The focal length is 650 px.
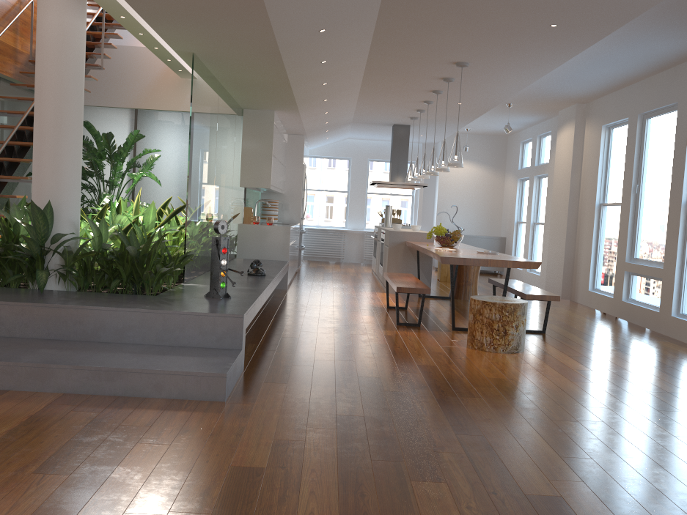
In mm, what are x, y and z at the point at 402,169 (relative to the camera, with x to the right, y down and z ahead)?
(966, -1450, 10711)

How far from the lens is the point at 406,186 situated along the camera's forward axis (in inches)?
414

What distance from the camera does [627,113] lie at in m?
7.61

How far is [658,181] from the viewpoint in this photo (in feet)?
22.9

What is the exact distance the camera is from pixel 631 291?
7445mm

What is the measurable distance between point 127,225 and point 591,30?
4066 millimetres

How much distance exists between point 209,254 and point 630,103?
510cm

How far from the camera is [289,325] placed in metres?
5.81

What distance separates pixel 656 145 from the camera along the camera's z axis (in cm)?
705

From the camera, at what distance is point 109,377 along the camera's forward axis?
3.43m

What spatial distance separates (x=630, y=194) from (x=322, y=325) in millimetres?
4004

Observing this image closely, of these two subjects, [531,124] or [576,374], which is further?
[531,124]

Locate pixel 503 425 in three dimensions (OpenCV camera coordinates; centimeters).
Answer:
(82, 86, 333)

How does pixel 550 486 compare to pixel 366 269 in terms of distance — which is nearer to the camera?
pixel 550 486

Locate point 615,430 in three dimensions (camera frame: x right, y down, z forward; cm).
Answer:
(140, 89, 337)

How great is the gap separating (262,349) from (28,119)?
3715 mm

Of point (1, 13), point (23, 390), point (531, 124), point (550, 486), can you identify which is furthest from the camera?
point (531, 124)

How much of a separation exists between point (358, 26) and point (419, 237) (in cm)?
399

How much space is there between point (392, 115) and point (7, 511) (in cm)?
836

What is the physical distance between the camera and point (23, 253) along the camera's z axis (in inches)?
179

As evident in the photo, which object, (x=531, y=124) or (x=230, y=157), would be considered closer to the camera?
(x=230, y=157)

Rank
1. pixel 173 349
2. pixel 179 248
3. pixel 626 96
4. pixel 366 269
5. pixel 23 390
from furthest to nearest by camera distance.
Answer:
pixel 366 269 > pixel 626 96 > pixel 179 248 > pixel 173 349 > pixel 23 390

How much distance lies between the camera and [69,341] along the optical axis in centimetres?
399
